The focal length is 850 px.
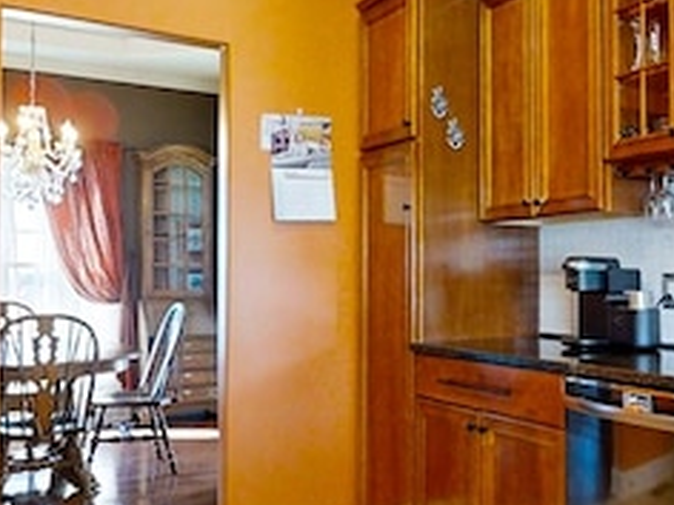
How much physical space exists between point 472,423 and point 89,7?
2076mm

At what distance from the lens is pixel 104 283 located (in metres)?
6.80

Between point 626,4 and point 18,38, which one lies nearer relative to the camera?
point 626,4

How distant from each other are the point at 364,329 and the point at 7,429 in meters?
2.09

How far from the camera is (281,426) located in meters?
3.51

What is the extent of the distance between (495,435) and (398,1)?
1.79 meters

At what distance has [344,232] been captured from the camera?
3677 mm

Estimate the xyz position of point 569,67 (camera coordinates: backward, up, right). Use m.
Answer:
(-3.01, 0.67, 0.86)

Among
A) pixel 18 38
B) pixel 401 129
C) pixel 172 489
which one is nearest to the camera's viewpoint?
pixel 401 129

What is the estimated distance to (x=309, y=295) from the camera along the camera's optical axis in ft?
11.8

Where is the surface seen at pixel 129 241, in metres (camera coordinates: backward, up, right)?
(-6.96, 0.09, -1.61)

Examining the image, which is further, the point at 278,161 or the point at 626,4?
the point at 278,161

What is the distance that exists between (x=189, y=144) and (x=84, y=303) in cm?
154

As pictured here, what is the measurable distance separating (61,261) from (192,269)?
0.98 metres

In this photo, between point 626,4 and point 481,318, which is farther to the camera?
point 481,318

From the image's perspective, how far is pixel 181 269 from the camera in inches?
276

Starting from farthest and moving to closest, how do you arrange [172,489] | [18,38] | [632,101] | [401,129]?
[18,38]
[172,489]
[401,129]
[632,101]

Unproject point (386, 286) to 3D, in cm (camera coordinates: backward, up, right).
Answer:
(-347, -14, 22)

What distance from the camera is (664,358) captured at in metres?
2.63

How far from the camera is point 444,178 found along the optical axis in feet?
11.0

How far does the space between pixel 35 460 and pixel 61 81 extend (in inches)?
133

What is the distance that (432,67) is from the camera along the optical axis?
3.34 m

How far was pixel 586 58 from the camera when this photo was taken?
9.61 feet
